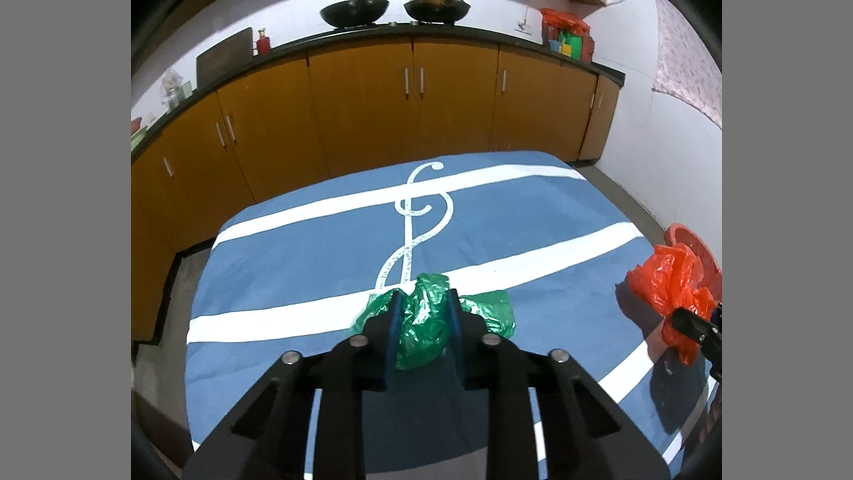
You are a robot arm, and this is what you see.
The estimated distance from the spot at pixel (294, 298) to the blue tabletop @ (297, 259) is 4 centimetres.
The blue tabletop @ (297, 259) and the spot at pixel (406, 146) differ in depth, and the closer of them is the blue tabletop @ (297, 259).
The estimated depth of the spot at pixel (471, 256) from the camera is 19 centimetres.
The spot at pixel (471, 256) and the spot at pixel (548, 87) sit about 119 centimetres from each other.
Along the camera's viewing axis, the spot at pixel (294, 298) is 16 centimetres out.
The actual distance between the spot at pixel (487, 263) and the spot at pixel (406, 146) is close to 84 centimetres.
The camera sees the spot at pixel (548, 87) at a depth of 85 centimetres.
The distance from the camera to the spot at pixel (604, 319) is 14 centimetres.
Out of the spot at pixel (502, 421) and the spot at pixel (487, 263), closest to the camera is the spot at pixel (502, 421).
